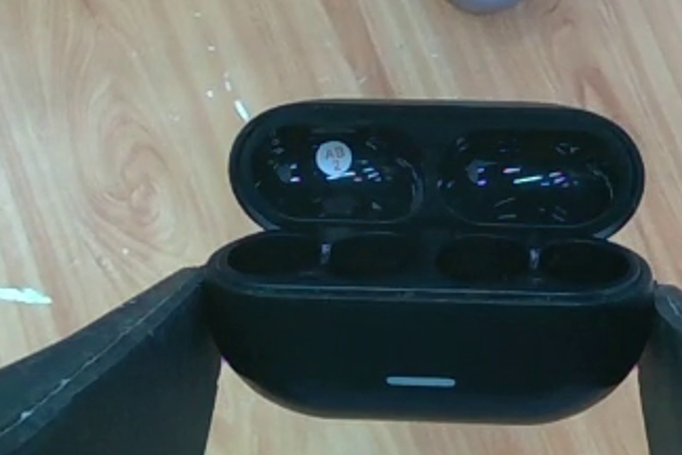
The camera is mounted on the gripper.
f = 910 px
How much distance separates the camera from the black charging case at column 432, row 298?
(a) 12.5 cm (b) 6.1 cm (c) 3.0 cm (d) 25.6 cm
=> (a) 12.5 cm
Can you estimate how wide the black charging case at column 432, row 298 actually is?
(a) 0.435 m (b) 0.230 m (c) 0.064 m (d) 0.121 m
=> (c) 0.064 m
